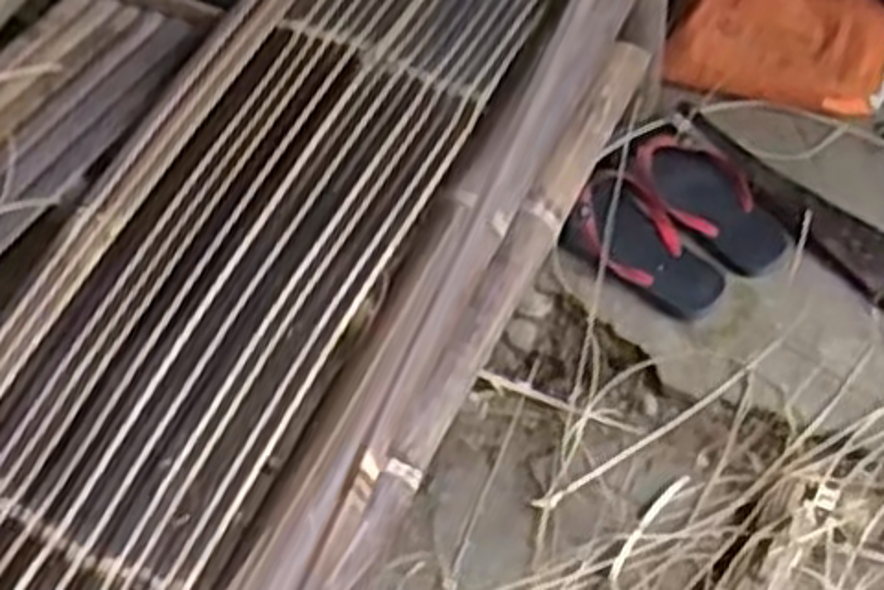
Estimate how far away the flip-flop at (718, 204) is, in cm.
154.3
